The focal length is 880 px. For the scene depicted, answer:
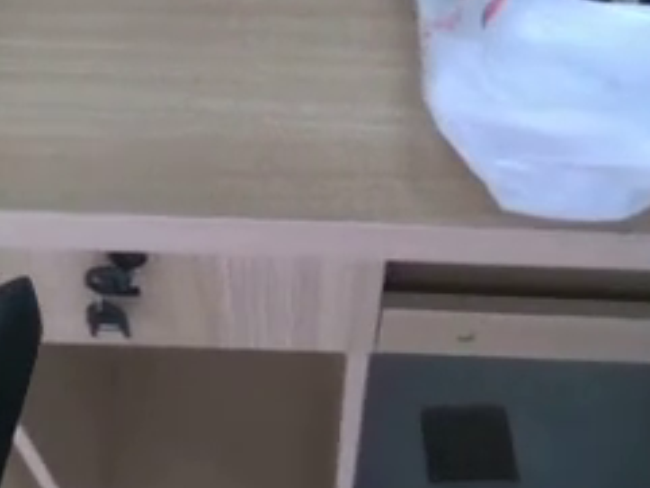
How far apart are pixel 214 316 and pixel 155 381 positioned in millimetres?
525

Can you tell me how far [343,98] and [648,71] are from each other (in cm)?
16.8

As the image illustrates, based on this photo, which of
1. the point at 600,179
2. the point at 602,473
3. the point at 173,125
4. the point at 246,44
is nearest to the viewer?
the point at 600,179

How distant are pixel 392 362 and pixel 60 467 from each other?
518 mm

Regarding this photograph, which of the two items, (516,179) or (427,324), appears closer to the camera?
(516,179)

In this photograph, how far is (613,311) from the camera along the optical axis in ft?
1.721

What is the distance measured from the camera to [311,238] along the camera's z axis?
0.442 metres

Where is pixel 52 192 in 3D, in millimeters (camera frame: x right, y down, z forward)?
(-135, -25, 441)

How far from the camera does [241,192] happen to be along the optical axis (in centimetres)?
44.6

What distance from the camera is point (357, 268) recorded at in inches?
19.13

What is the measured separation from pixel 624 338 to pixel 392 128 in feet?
0.652

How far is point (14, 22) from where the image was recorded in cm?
52.2

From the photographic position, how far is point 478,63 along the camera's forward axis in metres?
0.411

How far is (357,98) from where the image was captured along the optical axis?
1.618ft

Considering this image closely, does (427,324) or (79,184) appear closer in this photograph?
(79,184)

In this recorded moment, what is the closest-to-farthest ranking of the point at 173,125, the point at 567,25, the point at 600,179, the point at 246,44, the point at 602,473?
1. the point at 567,25
2. the point at 600,179
3. the point at 173,125
4. the point at 246,44
5. the point at 602,473

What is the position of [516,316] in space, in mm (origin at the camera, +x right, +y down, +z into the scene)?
(112, 44, 523)

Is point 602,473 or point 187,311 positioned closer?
point 187,311

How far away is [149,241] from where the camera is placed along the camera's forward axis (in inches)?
17.52

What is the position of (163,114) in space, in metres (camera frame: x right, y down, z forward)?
(-0.086, -0.067, 0.478)

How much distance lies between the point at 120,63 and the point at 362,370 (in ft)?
0.834

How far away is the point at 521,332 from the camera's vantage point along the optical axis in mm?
538

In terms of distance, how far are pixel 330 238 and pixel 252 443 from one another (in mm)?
588
